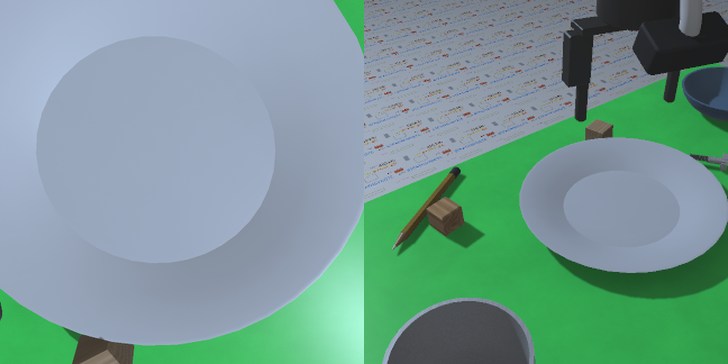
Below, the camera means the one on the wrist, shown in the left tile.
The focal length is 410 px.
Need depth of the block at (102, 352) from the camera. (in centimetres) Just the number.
22.6
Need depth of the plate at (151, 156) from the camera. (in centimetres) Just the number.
20.5
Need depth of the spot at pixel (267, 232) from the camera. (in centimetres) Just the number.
21.9
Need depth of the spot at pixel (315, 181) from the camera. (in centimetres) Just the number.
20.5
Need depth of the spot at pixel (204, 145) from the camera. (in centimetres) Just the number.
20.4
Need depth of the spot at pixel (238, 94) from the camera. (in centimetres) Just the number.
19.5
